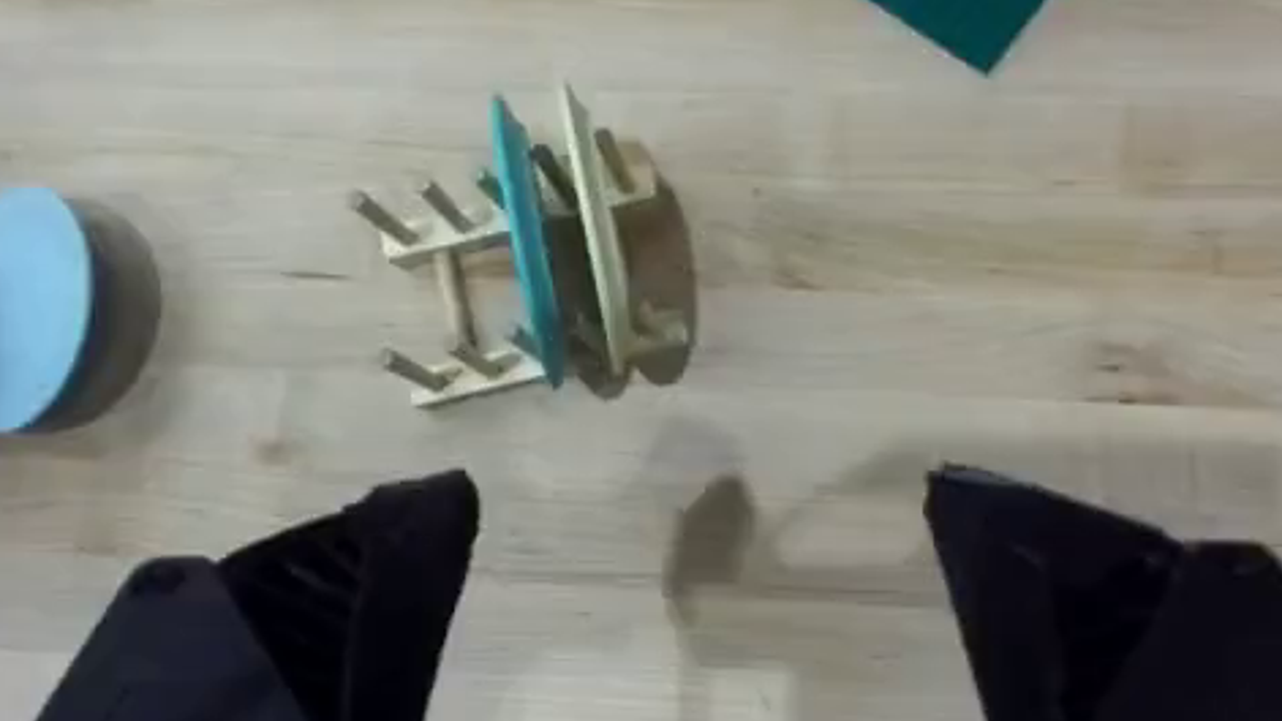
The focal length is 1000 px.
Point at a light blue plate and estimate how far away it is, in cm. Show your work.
Location: (20, 276)
Edge pixels: (19, 189), (19, 428)
Size in pixels = 428 − 189 = 239 px
Actual size ≈ 11.4 cm
Depth = focal length × actual size ÷ size in pixels = 1000 × 11.4 ÷ 239 = 47.7 cm
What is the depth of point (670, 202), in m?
0.46
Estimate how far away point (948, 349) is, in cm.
43.5
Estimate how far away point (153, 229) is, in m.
0.48
